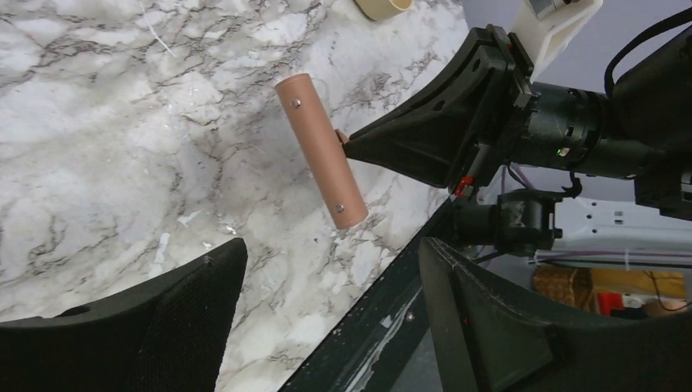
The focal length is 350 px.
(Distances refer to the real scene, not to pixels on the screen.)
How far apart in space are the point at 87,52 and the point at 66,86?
0.03 metres

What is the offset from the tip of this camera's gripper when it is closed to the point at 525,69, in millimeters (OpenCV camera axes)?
(107, -93, 50)

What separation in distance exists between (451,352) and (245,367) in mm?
243

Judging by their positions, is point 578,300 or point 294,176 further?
point 578,300

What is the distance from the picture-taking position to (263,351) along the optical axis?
31.0 cm

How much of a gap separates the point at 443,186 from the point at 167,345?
21.9 cm

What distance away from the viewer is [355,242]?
40.3 cm

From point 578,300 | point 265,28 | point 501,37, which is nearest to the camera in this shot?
point 501,37

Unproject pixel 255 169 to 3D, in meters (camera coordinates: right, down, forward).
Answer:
(-0.083, -0.028, 0.314)

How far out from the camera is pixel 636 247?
41.8 cm

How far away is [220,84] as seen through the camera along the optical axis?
29.4 cm

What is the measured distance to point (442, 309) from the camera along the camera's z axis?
0.377 feet

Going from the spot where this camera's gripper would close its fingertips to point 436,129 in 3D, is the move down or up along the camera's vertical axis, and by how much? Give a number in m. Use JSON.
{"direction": "up", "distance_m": 0.067}

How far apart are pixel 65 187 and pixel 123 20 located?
0.12 m

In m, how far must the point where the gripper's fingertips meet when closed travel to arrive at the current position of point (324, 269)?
0.23

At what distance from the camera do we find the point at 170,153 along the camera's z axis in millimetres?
262

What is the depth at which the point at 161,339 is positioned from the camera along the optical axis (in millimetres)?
81

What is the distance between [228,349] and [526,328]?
0.909 feet

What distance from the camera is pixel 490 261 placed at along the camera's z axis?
650 millimetres

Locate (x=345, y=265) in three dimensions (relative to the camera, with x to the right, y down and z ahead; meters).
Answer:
(-0.004, 0.071, 0.389)

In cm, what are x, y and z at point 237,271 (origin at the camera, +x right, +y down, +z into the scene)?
(-4.3, 2.8, 13.8)

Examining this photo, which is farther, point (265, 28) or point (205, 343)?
point (265, 28)

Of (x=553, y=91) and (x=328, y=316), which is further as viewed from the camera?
(x=328, y=316)

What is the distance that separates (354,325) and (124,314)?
1.151 ft

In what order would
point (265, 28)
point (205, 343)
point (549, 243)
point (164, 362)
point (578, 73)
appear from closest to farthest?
point (164, 362), point (205, 343), point (265, 28), point (549, 243), point (578, 73)

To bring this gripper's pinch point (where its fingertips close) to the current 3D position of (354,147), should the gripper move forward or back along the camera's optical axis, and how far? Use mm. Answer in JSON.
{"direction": "forward", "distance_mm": 122}

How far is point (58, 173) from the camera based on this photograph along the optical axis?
0.701 ft
